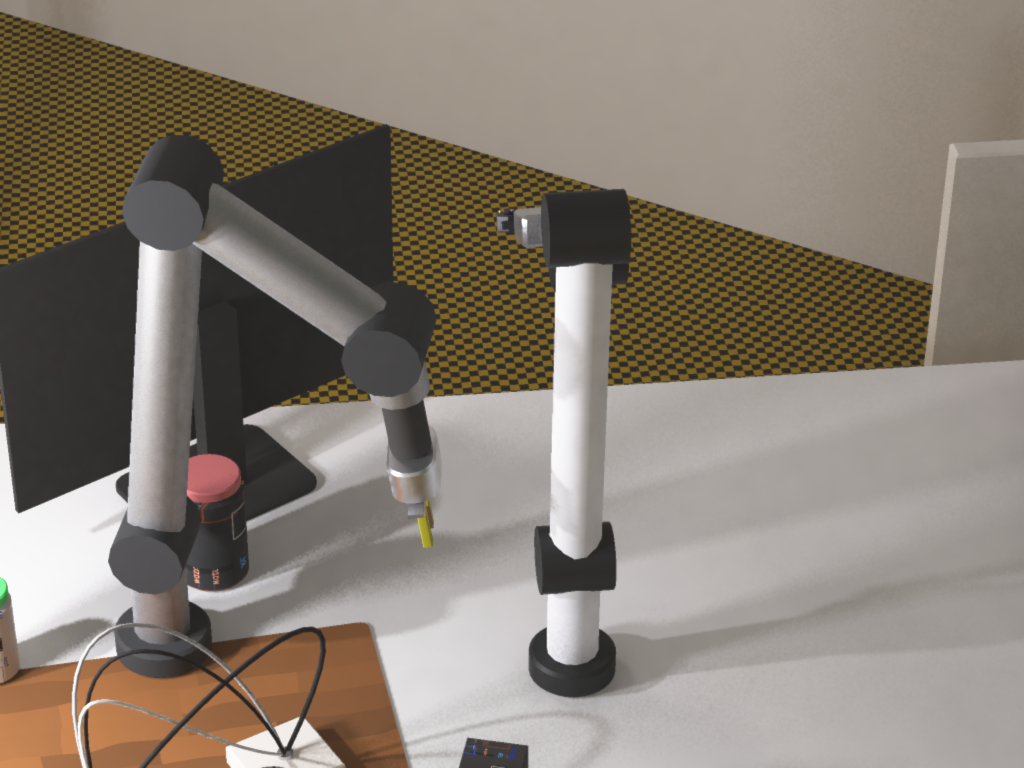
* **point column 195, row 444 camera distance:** 363 cm
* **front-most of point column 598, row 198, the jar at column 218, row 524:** point column 598, row 198
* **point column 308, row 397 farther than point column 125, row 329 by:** 143 cm
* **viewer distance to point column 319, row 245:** 348 cm
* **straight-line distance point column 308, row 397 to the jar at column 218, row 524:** 145 cm
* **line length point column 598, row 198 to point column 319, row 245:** 67 cm
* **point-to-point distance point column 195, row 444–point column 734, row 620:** 76 cm
